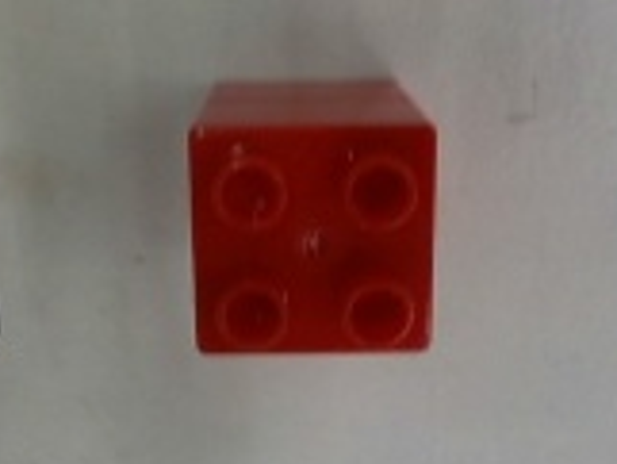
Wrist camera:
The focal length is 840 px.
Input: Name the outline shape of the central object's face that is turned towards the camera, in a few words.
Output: roughly square
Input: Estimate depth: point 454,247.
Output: 15.4cm.
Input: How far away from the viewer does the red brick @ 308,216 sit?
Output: 10.7cm.
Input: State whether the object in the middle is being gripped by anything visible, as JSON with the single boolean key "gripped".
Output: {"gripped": false}
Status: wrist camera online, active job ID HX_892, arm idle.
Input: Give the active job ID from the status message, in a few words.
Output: HX_892
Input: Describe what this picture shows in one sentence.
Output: A red toy brick with four round studs facing the camera sits on a plain, pale grey surface.
